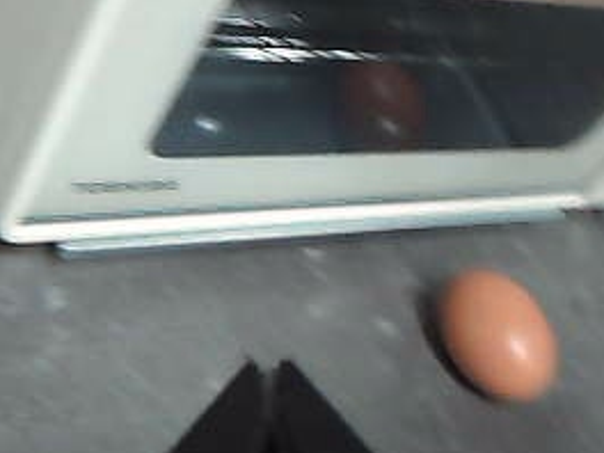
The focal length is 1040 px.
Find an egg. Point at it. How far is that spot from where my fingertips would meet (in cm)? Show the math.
Where the fingertips would meet: at (279, 390), depth ≈ 12.3 cm
Egg: at (502, 337), depth ≈ 44.5 cm
Ahead = object depth - fingertip depth = 44.5 - 12.3 = 32.2 cm
Right of the fingertips ≈ 9.8 cm
Down from the fingertips ≈ 5.5 cm
Total distance = √(ahead² + right² + down²) = √(32.2² + 9.8² + 5.5²) = 34.1 cm
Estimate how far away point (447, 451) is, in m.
0.425
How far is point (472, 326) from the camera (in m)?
0.448
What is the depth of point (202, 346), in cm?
40.7
